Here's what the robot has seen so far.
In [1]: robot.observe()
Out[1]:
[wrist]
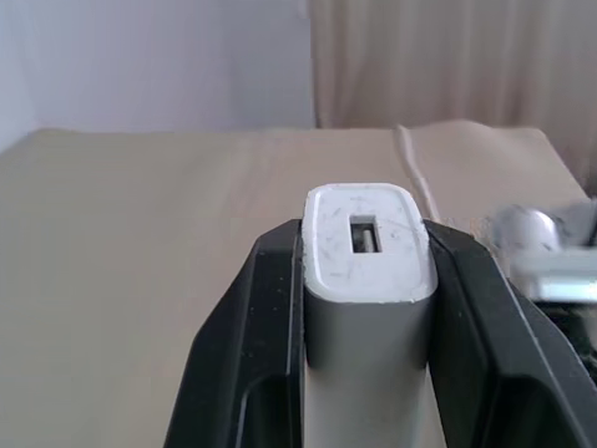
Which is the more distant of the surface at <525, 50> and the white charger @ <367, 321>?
surface at <525, 50>
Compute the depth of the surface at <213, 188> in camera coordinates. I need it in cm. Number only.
62
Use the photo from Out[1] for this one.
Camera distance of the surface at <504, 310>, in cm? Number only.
7
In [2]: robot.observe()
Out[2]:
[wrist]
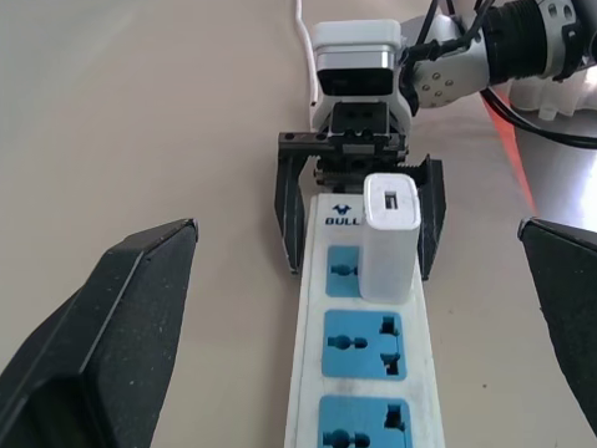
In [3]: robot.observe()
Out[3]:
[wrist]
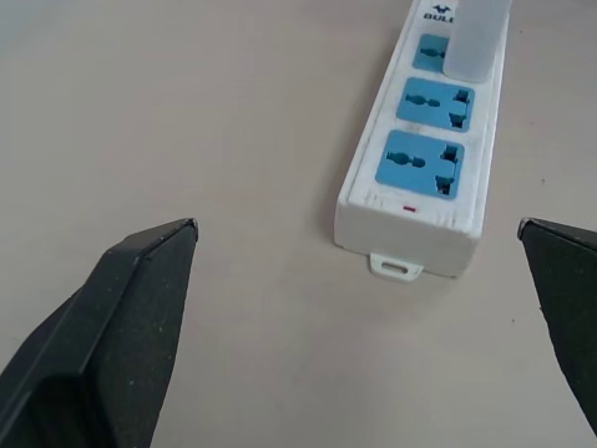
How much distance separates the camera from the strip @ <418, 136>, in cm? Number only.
21
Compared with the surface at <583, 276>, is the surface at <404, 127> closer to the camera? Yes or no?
no
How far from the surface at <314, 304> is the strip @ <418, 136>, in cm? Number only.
9
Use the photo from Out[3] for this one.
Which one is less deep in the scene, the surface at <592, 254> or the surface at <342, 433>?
surface at <592, 254>
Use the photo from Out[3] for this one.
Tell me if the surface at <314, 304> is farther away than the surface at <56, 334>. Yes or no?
yes
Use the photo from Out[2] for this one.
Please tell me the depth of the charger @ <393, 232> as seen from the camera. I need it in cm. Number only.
20
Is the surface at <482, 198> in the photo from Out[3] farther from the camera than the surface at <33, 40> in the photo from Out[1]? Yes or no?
no
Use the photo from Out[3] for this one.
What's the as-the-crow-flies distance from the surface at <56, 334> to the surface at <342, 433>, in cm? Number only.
13
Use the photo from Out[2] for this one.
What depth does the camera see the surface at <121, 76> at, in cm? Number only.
50
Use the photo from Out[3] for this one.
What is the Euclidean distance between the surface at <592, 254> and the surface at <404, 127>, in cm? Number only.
15
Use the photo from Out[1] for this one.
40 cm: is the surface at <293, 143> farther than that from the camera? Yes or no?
yes
